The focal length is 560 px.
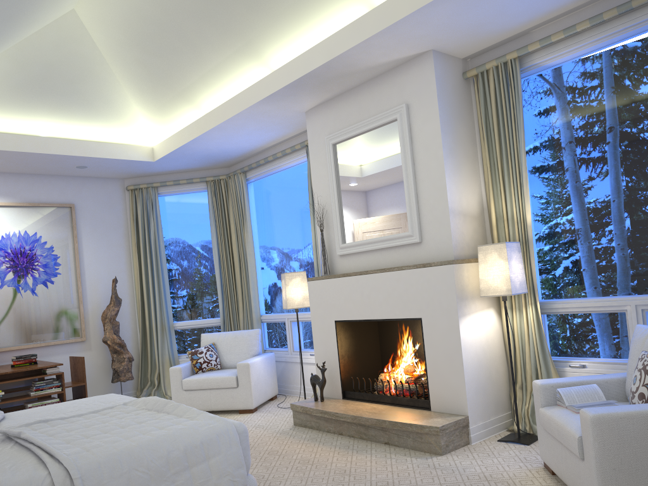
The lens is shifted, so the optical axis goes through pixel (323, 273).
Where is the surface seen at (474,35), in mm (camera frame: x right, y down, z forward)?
(927, -1468, 3457)

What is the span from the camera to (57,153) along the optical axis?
203 inches

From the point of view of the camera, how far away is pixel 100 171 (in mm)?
5946

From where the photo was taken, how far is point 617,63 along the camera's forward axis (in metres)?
3.20

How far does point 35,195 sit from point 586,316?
5256 mm

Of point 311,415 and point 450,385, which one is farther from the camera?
point 311,415

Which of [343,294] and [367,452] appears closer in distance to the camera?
[367,452]

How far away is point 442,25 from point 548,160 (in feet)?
3.51

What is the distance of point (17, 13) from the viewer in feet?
12.6

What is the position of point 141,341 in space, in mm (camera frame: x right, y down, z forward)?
(-2036, 762, 6250)

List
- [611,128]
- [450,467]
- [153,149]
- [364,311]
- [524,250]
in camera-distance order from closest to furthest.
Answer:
[450,467], [611,128], [524,250], [364,311], [153,149]

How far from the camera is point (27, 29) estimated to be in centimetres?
424

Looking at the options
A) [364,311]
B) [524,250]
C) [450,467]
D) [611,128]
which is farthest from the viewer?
[364,311]

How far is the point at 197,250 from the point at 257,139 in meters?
1.69

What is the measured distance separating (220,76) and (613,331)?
343 cm

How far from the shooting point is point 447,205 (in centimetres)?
359

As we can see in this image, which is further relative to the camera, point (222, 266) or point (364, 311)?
point (222, 266)

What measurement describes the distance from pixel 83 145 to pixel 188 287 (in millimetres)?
1890

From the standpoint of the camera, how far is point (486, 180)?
3725 mm

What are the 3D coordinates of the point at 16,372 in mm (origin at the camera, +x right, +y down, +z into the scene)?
(-2591, 836, 4716)

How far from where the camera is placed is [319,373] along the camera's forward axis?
4518 mm

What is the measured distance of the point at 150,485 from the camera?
2036mm

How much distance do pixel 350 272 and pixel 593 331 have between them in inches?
68.8
